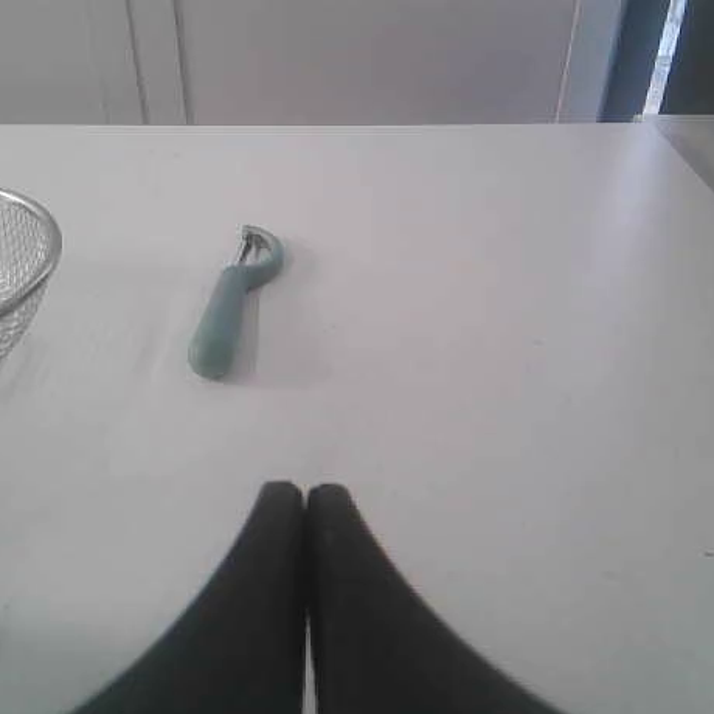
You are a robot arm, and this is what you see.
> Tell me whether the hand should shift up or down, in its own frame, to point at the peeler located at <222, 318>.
You'd move down.
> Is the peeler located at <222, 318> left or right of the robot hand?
I'd say left.
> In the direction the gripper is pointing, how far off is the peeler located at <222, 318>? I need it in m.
0.310m or so.
